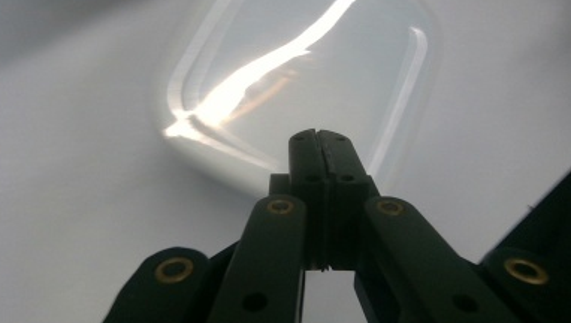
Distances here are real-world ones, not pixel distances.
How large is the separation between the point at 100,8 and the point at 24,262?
14.5 cm

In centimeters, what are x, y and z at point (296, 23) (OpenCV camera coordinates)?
(0.8, -9.2, 21.6)

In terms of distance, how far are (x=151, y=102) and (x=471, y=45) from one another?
0.762 feet

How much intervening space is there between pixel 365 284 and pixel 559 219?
325 millimetres

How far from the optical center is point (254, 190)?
0.194m

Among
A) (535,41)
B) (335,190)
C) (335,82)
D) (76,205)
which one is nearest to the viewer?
(335,190)

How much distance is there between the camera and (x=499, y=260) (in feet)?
0.199

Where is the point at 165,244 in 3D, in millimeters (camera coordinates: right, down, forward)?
(-66, 46, 179)

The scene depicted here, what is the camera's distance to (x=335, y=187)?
0.086 m

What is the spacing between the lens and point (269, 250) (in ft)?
0.209

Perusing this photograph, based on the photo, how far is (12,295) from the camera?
162mm

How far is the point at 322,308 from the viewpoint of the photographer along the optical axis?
0.625 feet

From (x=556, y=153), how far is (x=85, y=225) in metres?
0.329

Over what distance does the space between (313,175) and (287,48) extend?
144 millimetres

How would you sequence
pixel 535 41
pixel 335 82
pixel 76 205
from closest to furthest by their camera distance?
pixel 76 205 → pixel 335 82 → pixel 535 41

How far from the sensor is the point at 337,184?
0.280 ft

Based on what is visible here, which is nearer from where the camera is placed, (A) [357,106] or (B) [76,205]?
(B) [76,205]

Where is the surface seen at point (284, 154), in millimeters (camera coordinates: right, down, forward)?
(0, -4, 201)

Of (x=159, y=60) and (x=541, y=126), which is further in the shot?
(x=541, y=126)

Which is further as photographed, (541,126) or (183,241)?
(541,126)

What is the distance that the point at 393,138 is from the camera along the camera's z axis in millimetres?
218

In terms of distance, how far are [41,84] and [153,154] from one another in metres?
0.070

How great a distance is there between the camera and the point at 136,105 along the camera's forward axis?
188 mm
